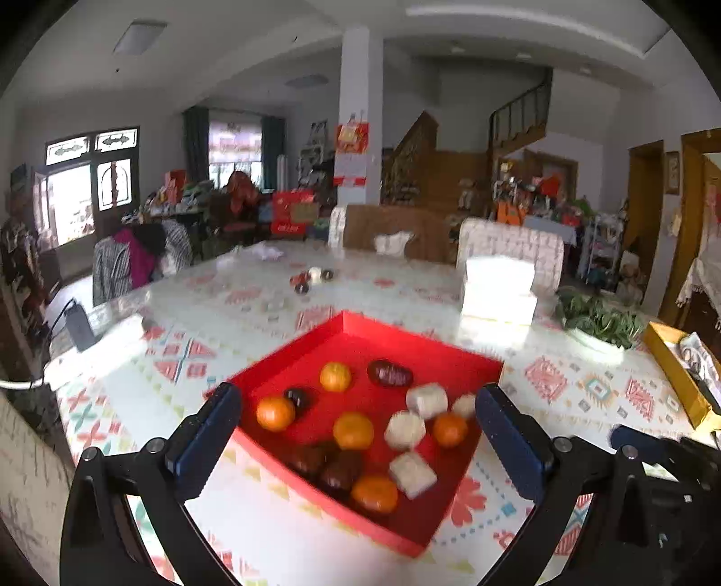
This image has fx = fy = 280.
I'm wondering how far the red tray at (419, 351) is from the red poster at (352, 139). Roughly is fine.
9 ft
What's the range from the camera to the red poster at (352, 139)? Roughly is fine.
8 ft
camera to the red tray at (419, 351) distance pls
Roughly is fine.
1 ft
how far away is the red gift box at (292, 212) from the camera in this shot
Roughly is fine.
9 ft
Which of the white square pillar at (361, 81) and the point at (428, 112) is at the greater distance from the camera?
the point at (428, 112)
